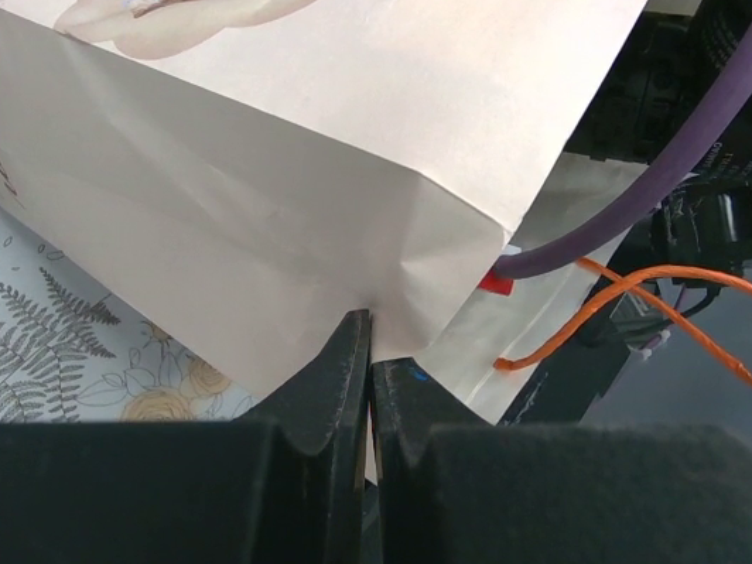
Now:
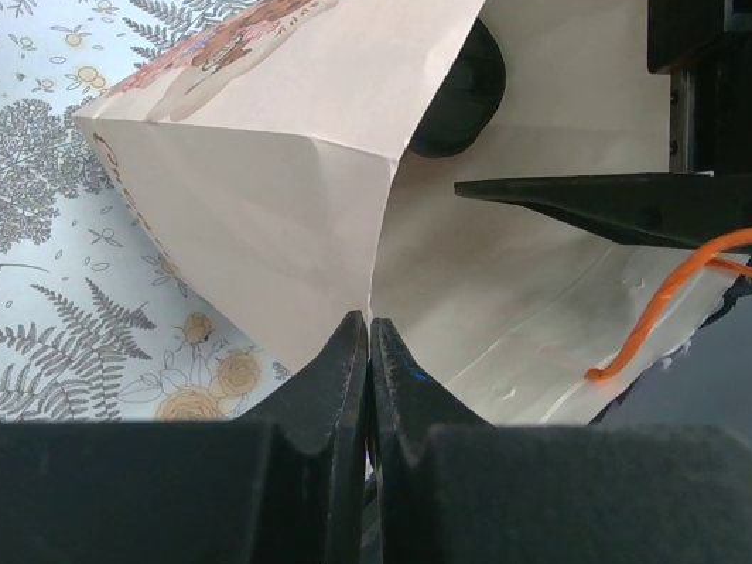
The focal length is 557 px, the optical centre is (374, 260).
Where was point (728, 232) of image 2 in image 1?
moved
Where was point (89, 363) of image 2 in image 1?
[44, 363]
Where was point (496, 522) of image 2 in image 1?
on the gripper
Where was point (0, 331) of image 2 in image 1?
out of view
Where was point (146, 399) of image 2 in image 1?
[109, 401]
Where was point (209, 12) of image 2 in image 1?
out of view
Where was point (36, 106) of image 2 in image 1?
out of view
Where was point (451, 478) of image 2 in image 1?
on the gripper
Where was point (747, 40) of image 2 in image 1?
moved
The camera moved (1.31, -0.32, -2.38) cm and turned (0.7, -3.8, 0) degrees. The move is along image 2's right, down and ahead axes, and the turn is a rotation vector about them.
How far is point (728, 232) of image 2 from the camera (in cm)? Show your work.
In image 1: it moved, so can't triangulate
Depth ≈ 14.8 cm
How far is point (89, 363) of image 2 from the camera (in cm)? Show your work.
In image 1: (44, 363)
Lens distortion: small
Without the rotation = (44, 363) rotated by (-0.7, 3.8, 0) degrees = (91, 366)
Shift in y = 366 - 363 = 3 px, too small to triangulate
Depth ≈ 32.1 cm
